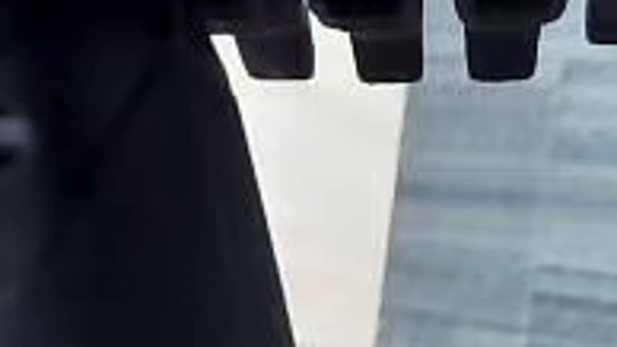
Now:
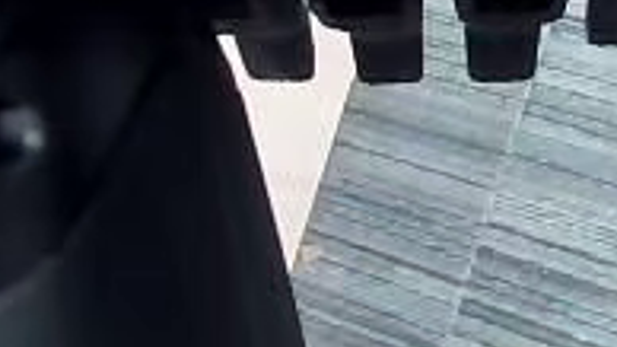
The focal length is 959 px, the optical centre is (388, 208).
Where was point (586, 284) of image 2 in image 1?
out of view
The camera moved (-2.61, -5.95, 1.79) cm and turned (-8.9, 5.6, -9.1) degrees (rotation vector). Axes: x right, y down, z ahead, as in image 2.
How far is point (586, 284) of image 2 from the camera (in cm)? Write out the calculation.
Same point in image 1: out of view, so can't triangulate
Depth ~ 60.0 cm
